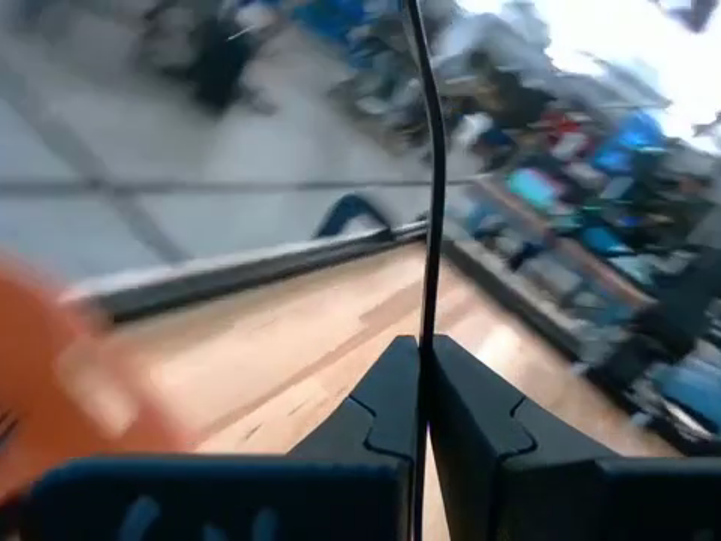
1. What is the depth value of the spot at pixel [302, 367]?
39.2 centimeters
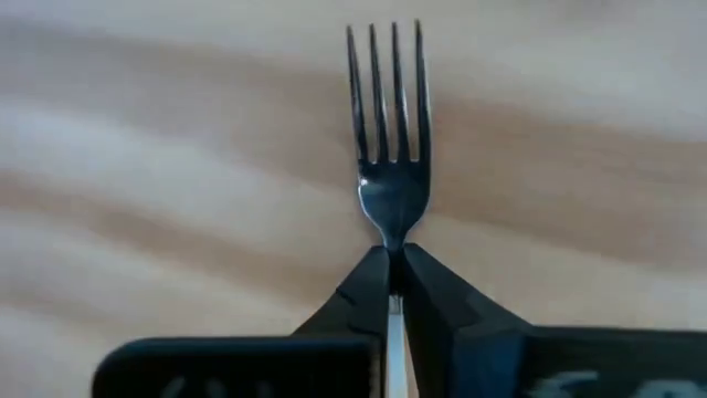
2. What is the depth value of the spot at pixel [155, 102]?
11.8 centimeters
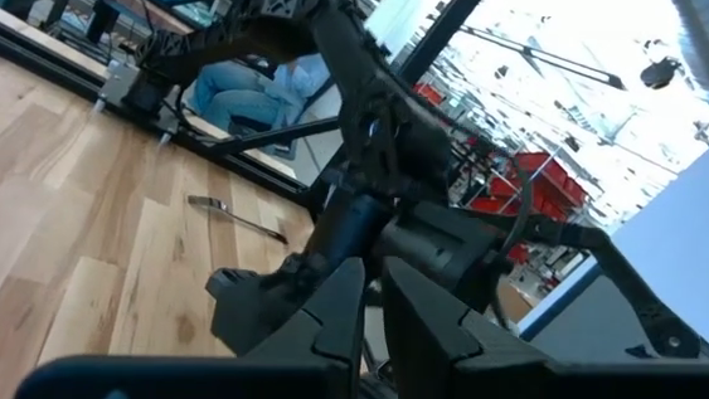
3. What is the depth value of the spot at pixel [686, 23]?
286.2 centimeters
